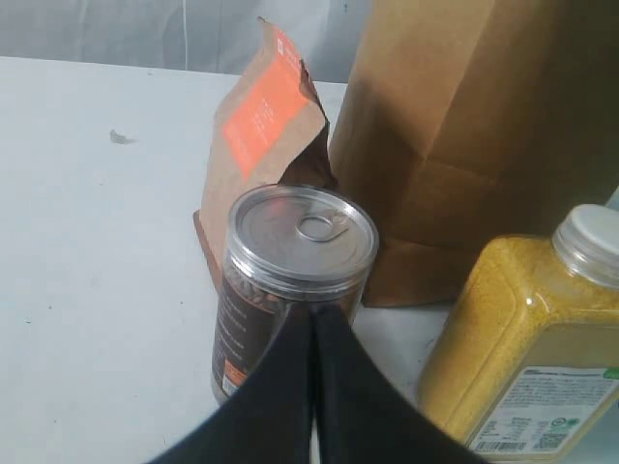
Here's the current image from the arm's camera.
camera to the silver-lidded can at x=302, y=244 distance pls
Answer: 221 millimeters
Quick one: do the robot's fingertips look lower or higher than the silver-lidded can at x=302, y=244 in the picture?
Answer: lower
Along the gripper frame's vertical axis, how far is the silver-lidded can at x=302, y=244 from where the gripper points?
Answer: 20 millimeters down
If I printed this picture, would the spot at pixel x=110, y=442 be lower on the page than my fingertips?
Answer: yes
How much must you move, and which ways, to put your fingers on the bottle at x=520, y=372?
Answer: 96 millimeters right, 75 millimeters down, 80 millimeters forward
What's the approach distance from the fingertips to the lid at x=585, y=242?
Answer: 86 millimeters
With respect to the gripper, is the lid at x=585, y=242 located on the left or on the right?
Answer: right
